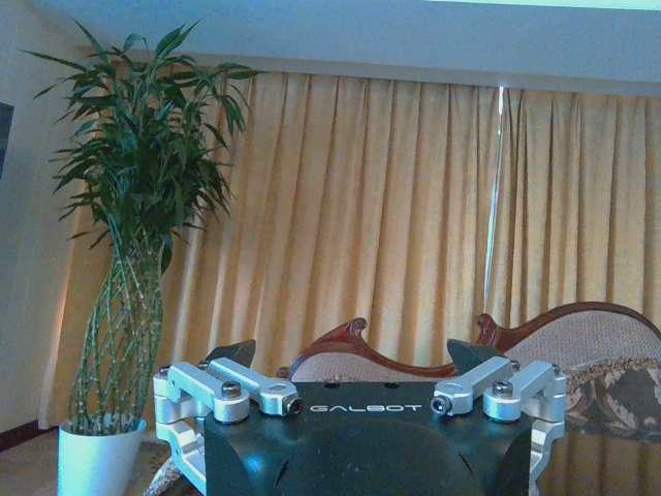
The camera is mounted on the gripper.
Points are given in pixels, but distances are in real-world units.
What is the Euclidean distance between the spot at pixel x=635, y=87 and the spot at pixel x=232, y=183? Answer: I get 2.41 m.
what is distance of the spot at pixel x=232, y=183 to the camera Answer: Roughly 2.49 m from the viewpoint.
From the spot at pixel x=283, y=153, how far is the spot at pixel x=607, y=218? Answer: Around 1.97 m.
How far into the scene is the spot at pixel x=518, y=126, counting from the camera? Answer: Approximately 2.46 m.
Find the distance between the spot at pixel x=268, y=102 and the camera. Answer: Its depth is about 2.56 m.
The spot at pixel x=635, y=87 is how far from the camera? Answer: It's 2.31 m away.
